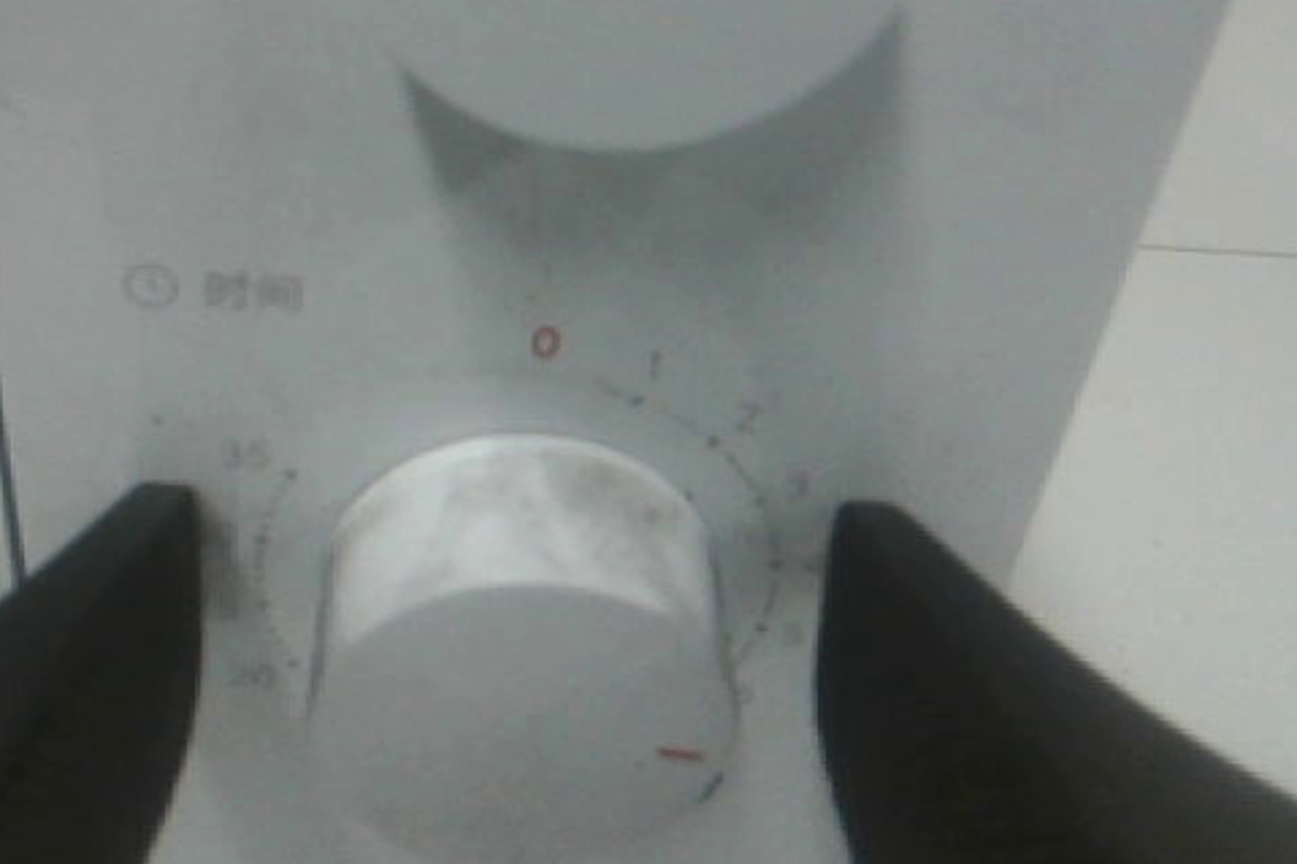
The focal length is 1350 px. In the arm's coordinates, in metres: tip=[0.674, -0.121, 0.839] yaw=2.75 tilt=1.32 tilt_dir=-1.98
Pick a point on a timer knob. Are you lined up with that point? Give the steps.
Timer knob: pixel (526, 651)
Spot straight below the gripper: (527, 585)
Offset right in the image ≈ -0.001 m
Offset up in the image ≈ -0.011 m
Image right, in the arm's axes = (cos(yaw), sin(yaw)) = (cos(2.75), sin(2.75)) = (-0.924, 0.382)
Image up, in the arm's axes = (-sin(yaw), cos(yaw)) = (-0.382, -0.924)
Move = offset right · image right + offset up · image up = -0.001 · (-0.924, 0.382) + (-0.011) · (-0.382, -0.924) = (0.005, 0.010) m
Goal = tip + move = (0.674, -0.121) + (0.005, 0.010) = (0.679, -0.111) m
Length of the move = √(0.005² + 0.010²) = 0.011 m
Lined up (within 0.02 m)? 0.011 < 0.02, so yes
